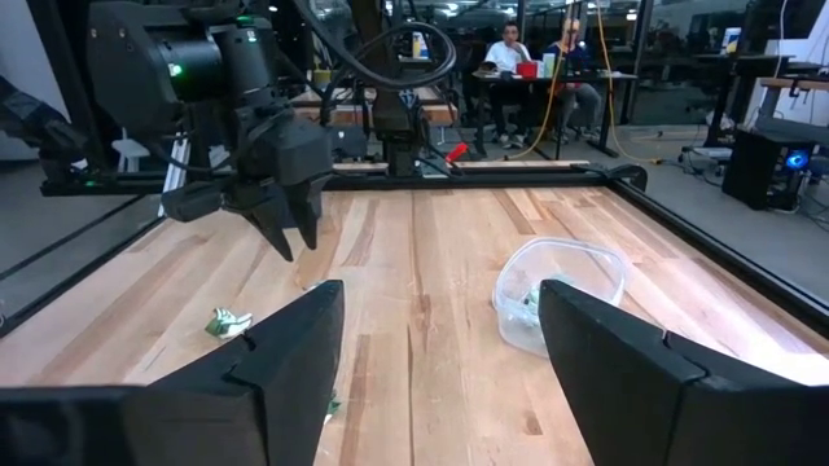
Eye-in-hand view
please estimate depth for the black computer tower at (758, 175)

285.6 cm.

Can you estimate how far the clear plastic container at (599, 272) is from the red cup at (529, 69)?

331.5 cm.

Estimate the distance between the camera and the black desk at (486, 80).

345.2 cm.

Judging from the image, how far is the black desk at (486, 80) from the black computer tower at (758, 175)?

204.3 cm.

